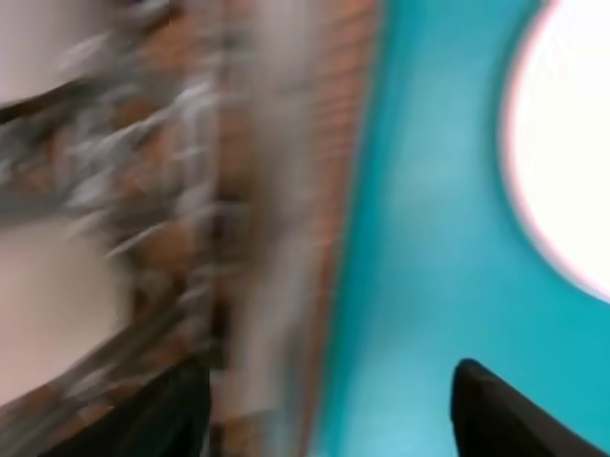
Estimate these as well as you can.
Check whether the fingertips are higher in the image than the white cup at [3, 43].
No
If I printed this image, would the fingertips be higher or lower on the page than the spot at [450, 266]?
Lower
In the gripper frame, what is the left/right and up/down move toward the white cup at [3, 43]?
Left by 0.100 m / up by 0.068 m
